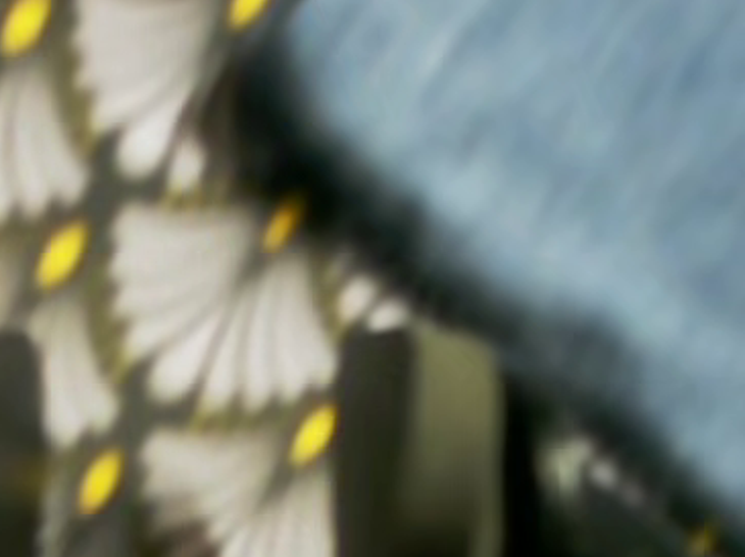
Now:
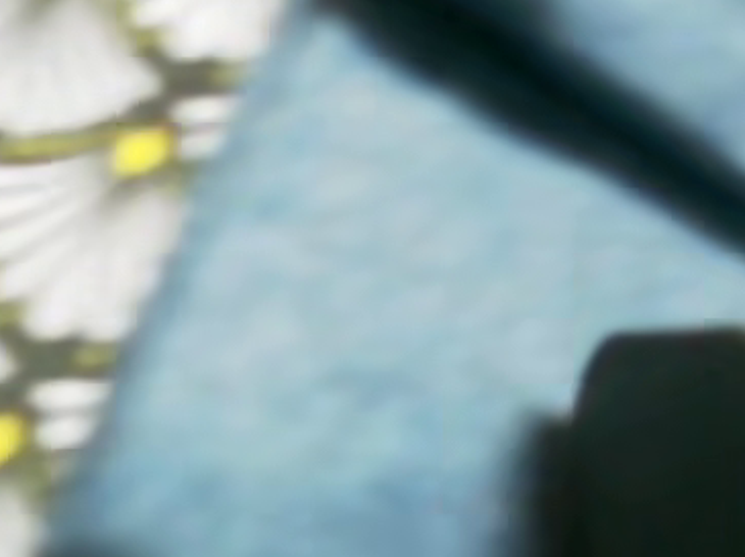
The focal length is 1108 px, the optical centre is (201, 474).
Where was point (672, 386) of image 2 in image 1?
on the gripper
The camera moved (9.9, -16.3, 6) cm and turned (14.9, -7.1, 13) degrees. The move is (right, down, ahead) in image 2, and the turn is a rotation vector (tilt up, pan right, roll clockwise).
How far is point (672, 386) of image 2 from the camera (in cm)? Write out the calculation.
Same point in image 1: it moves with the camera, so can't triangulate
Depth by eye ≈ 8.7 cm
